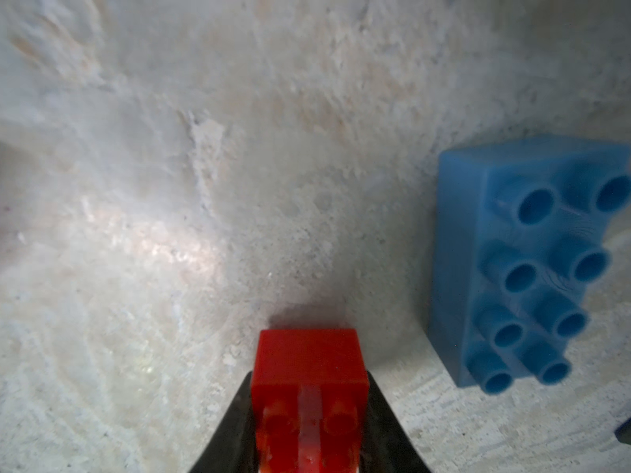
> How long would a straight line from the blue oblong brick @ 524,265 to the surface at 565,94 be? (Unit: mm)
43 mm
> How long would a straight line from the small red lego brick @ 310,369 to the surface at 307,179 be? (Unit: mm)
47 mm
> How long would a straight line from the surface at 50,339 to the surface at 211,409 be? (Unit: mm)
58 mm
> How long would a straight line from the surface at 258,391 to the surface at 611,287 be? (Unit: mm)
124 mm
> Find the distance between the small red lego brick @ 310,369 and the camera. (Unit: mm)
72 mm
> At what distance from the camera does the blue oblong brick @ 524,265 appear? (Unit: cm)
6.4 cm
